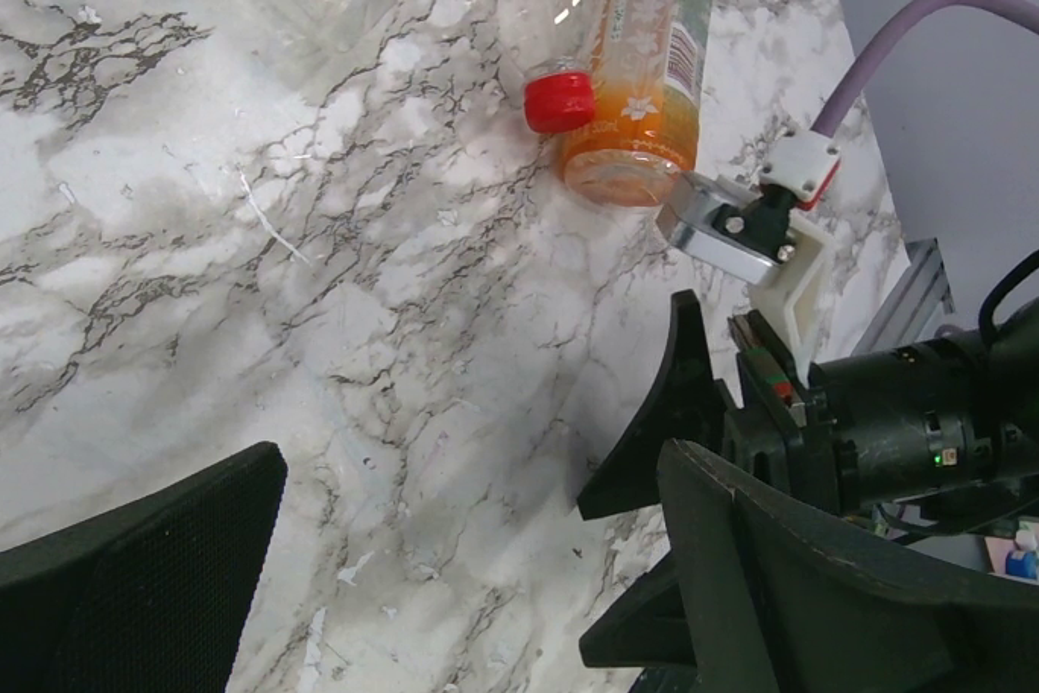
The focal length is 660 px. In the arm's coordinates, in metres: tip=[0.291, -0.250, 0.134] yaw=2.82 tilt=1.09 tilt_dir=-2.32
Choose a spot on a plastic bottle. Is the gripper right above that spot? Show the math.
Plastic bottle: pixel (626, 152)
Where the gripper would land: (271, 440)
Offset right in the picture ~ 0.141 m
Offset up in the picture ~ 0.129 m
Picture right, in the arm's axes = (cos(yaw), sin(yaw)) = (cos(2.82), sin(2.82)) = (-0.949, 0.316)
Picture up, in the arm's axes = (-sin(yaw), cos(yaw)) = (-0.316, -0.949)
Move = offset right * picture right + offset up * picture up = 0.141 * (-0.949, 0.316) + 0.129 * (-0.316, -0.949) = (-0.175, -0.078) m
New position = tip + move = (0.291, -0.250) + (-0.175, -0.078) = (0.116, -0.328) m
Distance to move = sqrt((-0.175)**2 + (-0.078)**2) = 0.192 m
Lined up (within 0.02 m)? 0.192 >= 0.02, so no
